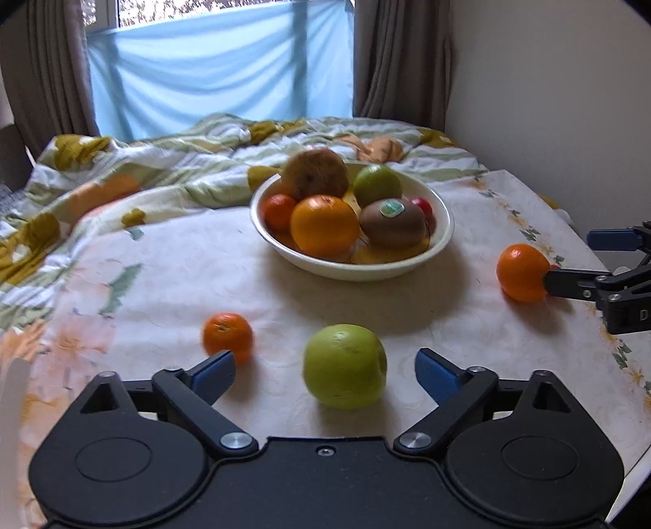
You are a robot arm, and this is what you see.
Input: With pixel rows counted downward from the top edge, which has the smaller row number, the green fruit located at column 344, row 360 or the kiwi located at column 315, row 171?
Output: The kiwi
Input: Which of the kiwi or the green fruit located at column 344, row 360 could the wrist camera touch with a shorter straight move?
Output: The green fruit
Input: Which direction should the green fruit located at column 344, row 360 be pushed, away from the camera or toward the camera, so it ends up the same distance from the lens as the kiwi?
Output: Away from the camera
